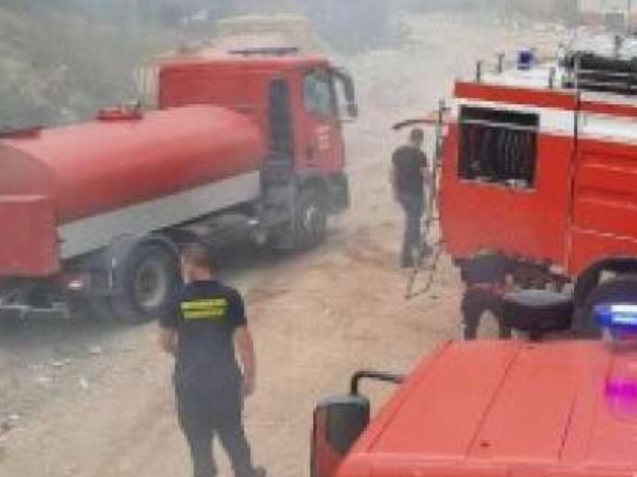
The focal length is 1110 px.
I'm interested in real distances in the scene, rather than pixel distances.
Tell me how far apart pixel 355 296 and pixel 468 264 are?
7.50 feet

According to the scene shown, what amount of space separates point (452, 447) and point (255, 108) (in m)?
10.6

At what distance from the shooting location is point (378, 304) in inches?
423

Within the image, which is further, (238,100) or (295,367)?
(238,100)

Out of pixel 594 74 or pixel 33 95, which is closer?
pixel 594 74

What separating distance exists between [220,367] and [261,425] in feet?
5.45

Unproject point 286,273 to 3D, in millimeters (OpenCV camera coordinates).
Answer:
(-330, 377, 12354)

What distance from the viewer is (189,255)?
260 inches

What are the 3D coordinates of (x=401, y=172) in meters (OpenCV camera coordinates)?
(0.86, -0.68, 11.49)

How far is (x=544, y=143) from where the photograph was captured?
8.37 metres

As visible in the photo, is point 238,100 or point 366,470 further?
point 238,100

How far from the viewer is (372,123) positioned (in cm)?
2080

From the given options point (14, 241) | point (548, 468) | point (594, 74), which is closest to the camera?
point (548, 468)

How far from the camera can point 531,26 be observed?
112 ft

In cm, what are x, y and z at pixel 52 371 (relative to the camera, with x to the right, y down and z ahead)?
(-218, 110, 988)

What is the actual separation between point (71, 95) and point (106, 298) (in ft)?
32.4

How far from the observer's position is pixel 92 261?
10.6 metres

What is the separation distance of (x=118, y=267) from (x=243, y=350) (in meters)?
4.07

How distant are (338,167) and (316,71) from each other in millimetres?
1211

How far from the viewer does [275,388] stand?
874 centimetres

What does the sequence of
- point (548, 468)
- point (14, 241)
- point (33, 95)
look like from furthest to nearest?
1. point (33, 95)
2. point (14, 241)
3. point (548, 468)

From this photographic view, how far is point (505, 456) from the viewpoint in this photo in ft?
7.95

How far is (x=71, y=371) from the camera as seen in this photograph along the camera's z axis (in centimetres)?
983
